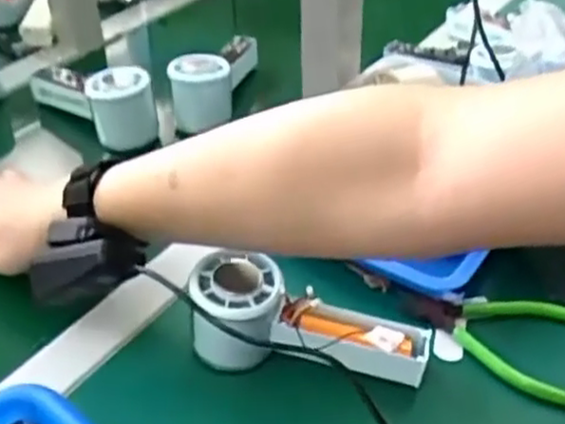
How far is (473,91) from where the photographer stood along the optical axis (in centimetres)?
31.9

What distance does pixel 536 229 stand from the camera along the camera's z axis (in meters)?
0.296

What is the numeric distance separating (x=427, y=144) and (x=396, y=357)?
17.2 cm

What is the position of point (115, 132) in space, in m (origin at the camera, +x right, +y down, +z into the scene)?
(-0.151, -0.072, 0.654)

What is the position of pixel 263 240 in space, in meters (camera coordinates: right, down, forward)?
(-0.010, 0.015, 0.383)

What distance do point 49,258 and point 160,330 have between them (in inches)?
3.83

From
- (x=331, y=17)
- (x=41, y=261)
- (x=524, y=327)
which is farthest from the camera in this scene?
(x=331, y=17)

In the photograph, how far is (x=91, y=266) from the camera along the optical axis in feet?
1.335

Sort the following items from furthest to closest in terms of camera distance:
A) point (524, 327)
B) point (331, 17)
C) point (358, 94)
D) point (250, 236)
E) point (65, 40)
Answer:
point (65, 40), point (331, 17), point (524, 327), point (250, 236), point (358, 94)

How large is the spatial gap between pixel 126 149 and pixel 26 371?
0.253 m

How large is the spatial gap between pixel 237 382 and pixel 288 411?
0.037m

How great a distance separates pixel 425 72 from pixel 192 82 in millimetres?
213

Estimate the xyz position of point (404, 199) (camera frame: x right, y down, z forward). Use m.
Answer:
(0.055, -0.006, 0.324)

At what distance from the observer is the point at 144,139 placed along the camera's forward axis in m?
0.662

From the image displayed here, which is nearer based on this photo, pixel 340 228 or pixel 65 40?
pixel 340 228

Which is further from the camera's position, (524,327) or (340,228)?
(524,327)

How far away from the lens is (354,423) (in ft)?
1.432

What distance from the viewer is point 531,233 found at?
30.0cm

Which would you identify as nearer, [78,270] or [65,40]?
[78,270]

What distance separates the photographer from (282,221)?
1.202 feet

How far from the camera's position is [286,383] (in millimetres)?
456

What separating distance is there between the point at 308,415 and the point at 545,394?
5.79 inches

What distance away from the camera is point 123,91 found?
62.8 cm
